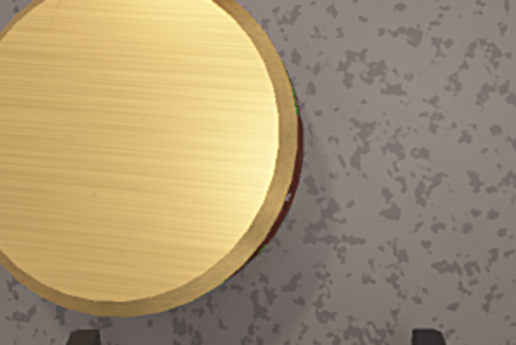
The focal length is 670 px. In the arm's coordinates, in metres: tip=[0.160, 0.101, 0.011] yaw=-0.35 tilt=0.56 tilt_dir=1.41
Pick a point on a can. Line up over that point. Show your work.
Can: pixel (129, 143)
Where the gripper would land: (269, 315)
Error right in the image: about -0.029 m
Error up in the image: about 0.044 m
Image right, in the arm's axes = (cos(yaw), sin(yaw)) = (cos(-0.35), sin(-0.35)) = (0.939, -0.343)
Image up, in the arm's axes = (-sin(yaw), cos(yaw)) = (0.343, 0.939)
Move = error right * image right + error up * image up = -0.029 * (0.939, -0.343) + 0.044 * (0.343, 0.939) = (-0.012, 0.051) m
New position = tip + move = (0.160, 0.101) + (-0.012, 0.051) = (0.148, 0.152) m
Length of the move = sqrt((-0.012)^2 + 0.051^2) = 0.052 m
Lined up already (within 0.02 m)? 0.052 >= 0.02, so no
